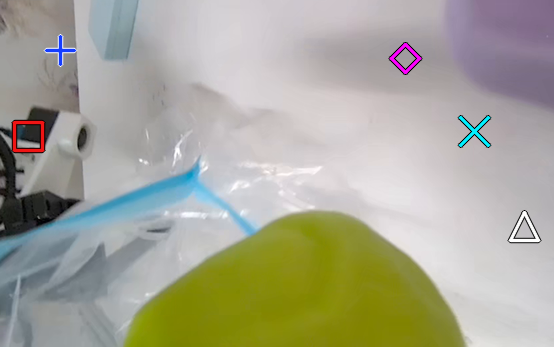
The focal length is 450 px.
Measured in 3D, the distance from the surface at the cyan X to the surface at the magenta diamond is 4.7 centimeters.
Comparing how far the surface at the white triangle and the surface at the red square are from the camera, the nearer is the surface at the white triangle.
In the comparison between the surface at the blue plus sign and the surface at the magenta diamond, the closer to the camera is the surface at the magenta diamond.
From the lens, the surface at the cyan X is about 18.7 centimeters away.
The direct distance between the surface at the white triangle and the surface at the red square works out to 32.7 centimeters.
